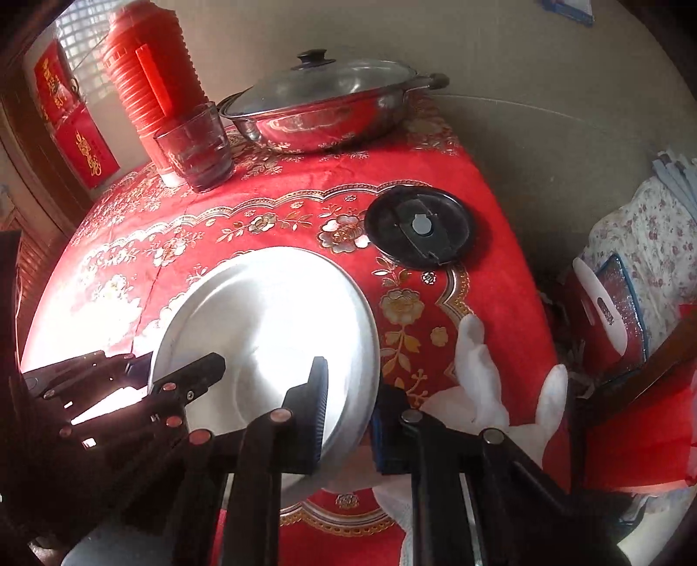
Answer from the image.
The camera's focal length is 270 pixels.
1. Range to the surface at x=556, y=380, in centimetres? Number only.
11.6
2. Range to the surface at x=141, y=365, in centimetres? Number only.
12.2
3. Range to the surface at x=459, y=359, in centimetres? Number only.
12.9
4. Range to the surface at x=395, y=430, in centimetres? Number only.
7.6
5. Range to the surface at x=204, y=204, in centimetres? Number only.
28.4
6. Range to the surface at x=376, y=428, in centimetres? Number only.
7.9
